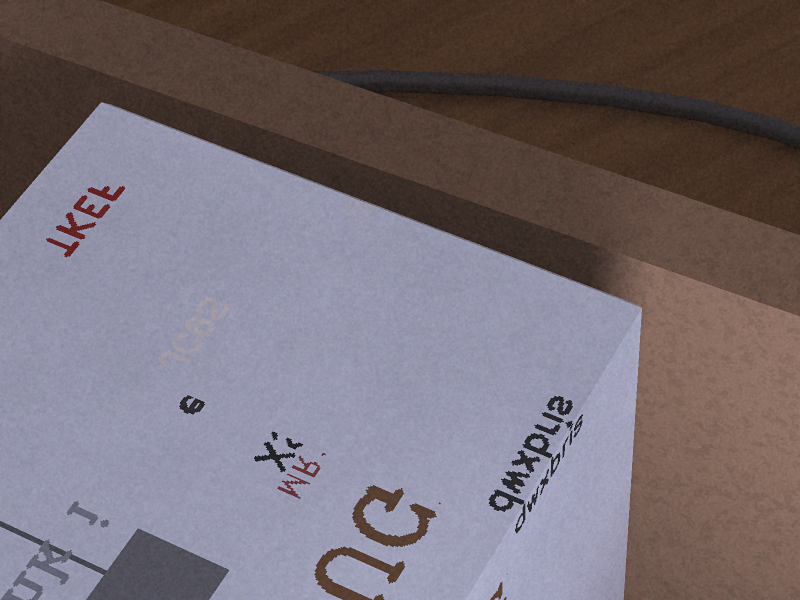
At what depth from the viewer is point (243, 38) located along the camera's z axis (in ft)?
1.82

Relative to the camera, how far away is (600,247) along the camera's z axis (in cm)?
25.6

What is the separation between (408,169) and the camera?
0.27 metres

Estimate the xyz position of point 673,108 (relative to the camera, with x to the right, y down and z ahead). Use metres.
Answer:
(0.066, -0.046, 0.527)

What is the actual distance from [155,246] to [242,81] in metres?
0.05

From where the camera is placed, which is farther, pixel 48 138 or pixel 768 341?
pixel 48 138

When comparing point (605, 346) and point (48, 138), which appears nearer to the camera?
point (605, 346)

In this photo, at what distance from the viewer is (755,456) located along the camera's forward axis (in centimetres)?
26.7

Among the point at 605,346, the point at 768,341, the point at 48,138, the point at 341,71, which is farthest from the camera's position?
the point at 341,71

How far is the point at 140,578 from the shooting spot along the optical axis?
0.21 meters

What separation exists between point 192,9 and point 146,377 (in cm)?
35.2

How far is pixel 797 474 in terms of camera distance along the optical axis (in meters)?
0.27

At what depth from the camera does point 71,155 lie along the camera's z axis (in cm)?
24.4

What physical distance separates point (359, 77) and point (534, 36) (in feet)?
0.16

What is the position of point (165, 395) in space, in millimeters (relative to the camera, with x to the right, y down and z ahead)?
(-24, 10, 222)

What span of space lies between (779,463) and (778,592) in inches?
0.97

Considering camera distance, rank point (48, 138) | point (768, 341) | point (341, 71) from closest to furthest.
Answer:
point (768, 341)
point (48, 138)
point (341, 71)

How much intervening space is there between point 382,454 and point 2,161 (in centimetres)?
10.9

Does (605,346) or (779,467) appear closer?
(605,346)

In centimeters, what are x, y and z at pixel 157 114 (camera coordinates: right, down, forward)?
(-3.1, -2.4, 28.1)

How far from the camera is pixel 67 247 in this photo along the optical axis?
9.28 inches

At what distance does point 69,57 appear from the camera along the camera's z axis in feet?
0.93

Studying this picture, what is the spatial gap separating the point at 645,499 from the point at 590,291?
62 millimetres
